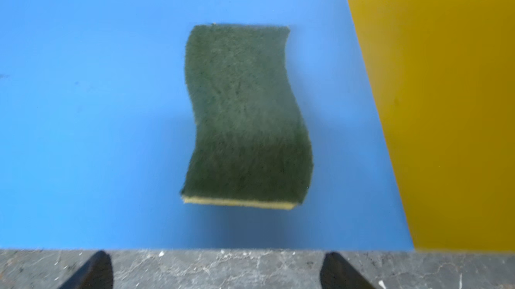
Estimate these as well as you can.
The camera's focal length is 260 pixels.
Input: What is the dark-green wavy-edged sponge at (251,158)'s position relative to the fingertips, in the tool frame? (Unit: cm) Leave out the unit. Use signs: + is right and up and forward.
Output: 1.5, 0.6, 5.3
